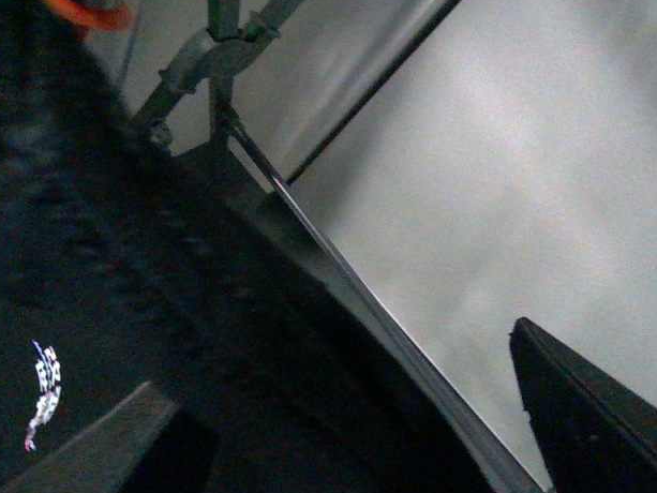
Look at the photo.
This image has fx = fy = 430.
Operator: For the log: distance between the point at column 558, row 404 and the rack joint seen at column 211, row 51? No need to be exact.
Robot: about 66 cm
Operator: Who's farther from the camera here, the point at column 221, row 12 or the point at column 627, row 475?
Robot: the point at column 221, row 12
Operator: What's the extra depth of the rack joint seen at column 211, row 51 beyond the point at column 552, row 471? No need to be exact.
Robot: about 54 cm
Operator: Give me the range from the camera to the point at column 558, row 404. No need to be exact.
Robot: about 8 cm
Operator: Depth to the point at column 573, row 466, please. No need to be exact.
Robot: about 8 cm
Operator: Which sits closer to the camera, the point at column 214, row 116 or the point at column 211, row 30, in this frame?
Robot: the point at column 211, row 30
